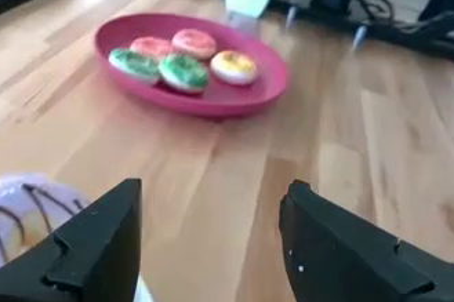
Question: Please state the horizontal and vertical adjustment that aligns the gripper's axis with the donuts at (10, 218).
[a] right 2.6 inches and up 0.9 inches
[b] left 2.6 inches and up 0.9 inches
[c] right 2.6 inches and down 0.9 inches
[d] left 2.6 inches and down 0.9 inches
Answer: [d]

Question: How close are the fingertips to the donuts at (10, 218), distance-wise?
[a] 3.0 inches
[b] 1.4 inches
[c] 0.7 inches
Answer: [a]

